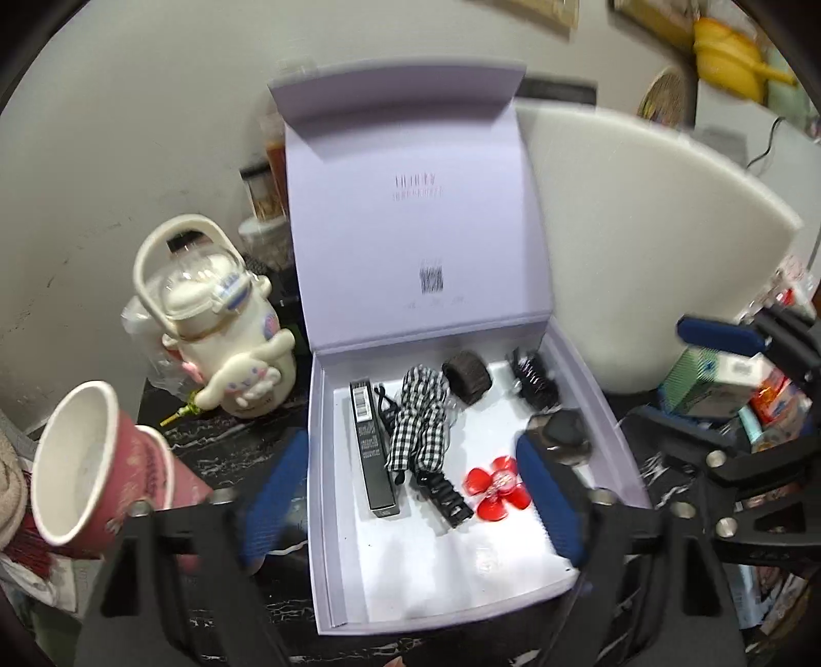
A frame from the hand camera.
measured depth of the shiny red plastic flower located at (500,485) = 20.3 centimeters
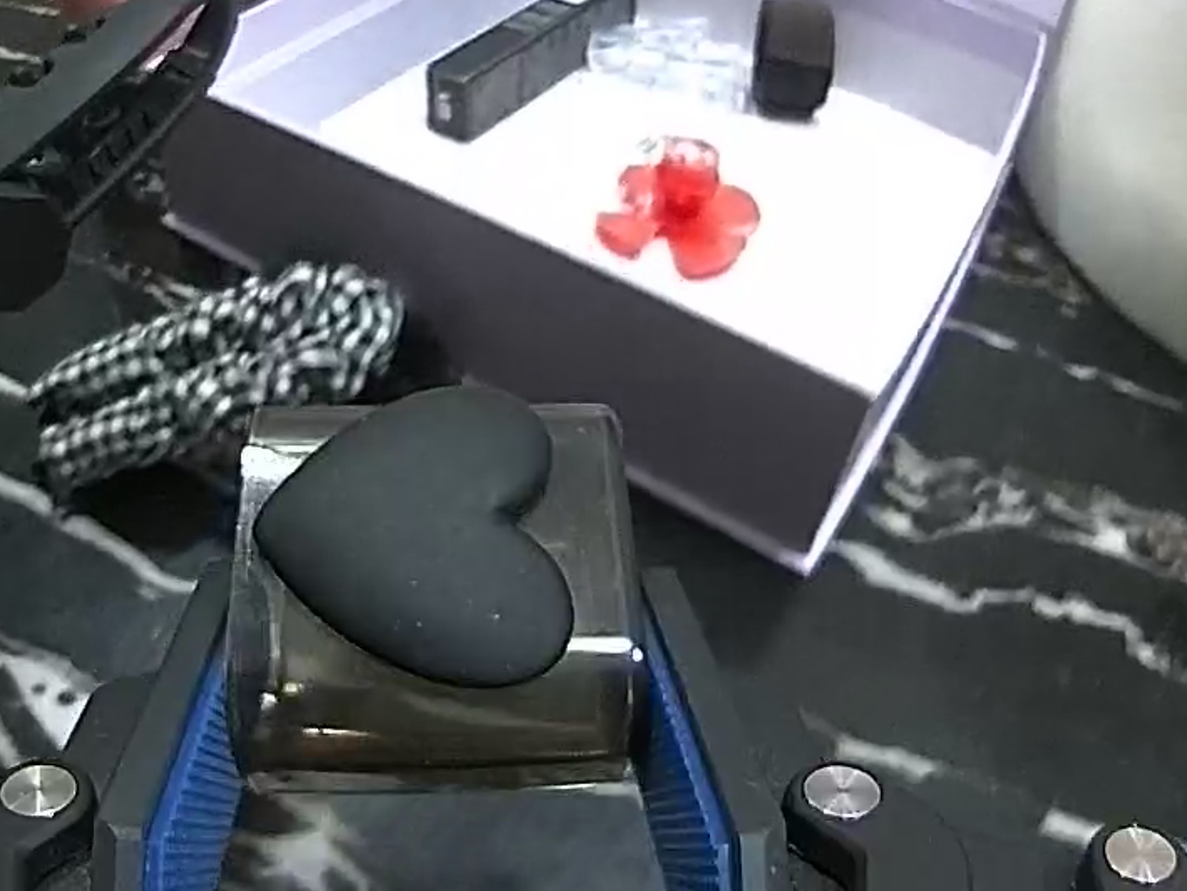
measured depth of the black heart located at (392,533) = 10.2 centimeters
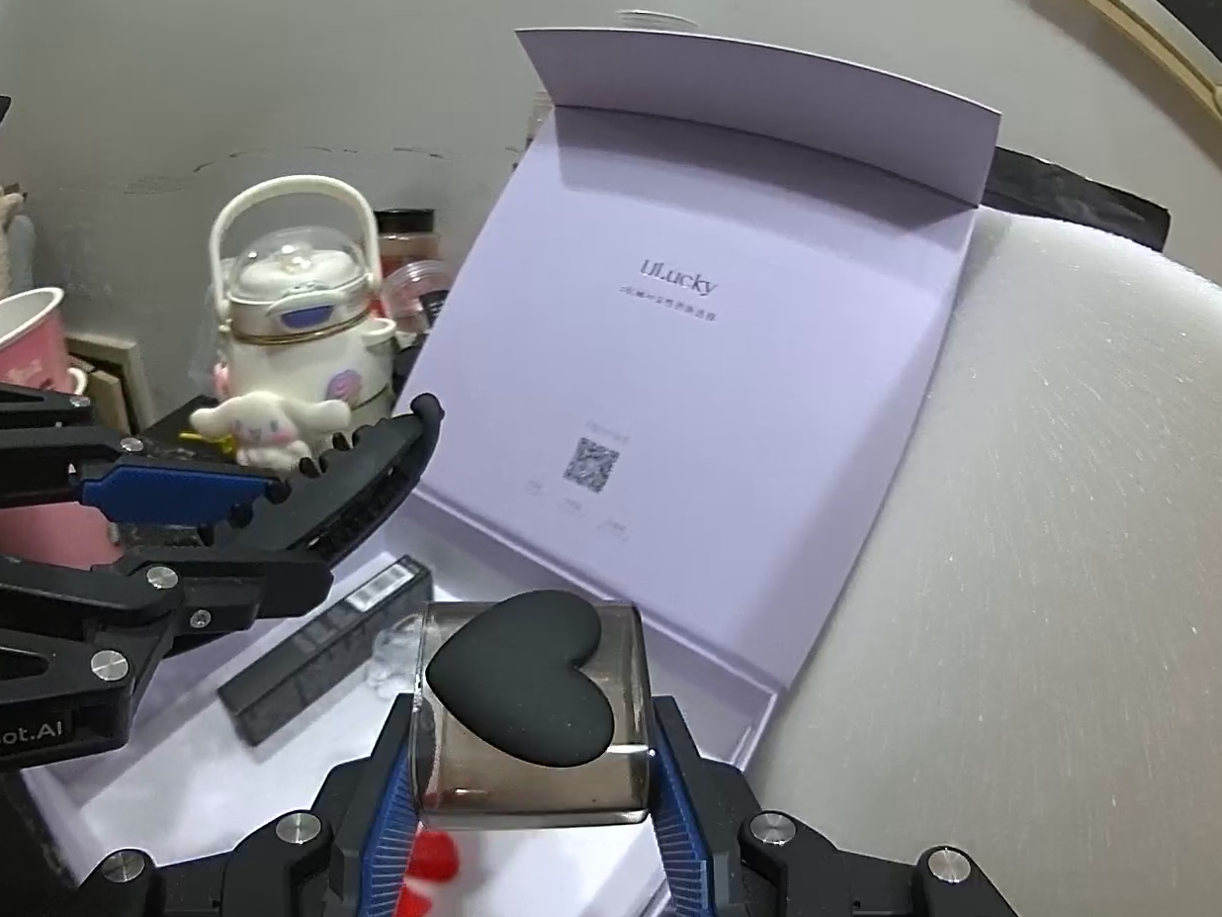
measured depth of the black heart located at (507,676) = 10.2 centimeters
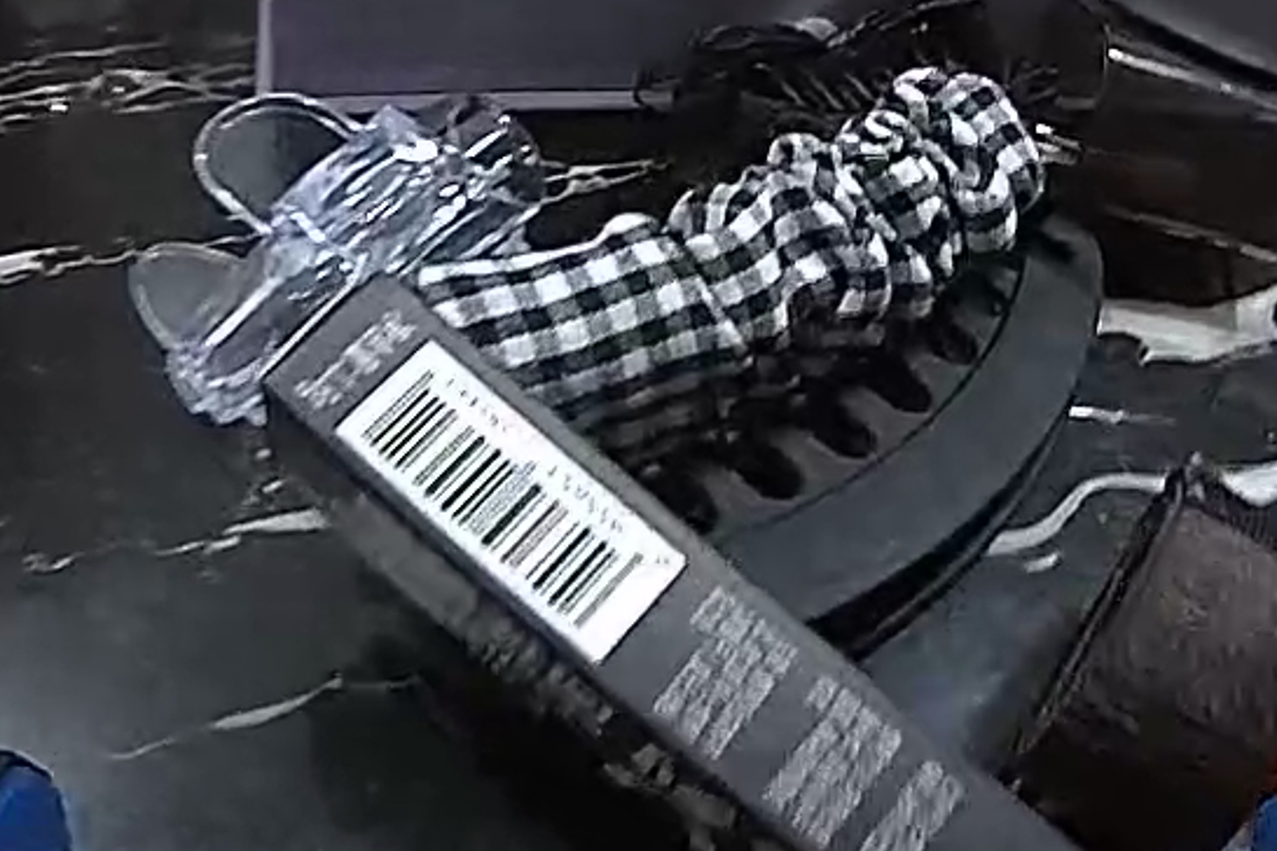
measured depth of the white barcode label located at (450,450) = 13.2 centimeters
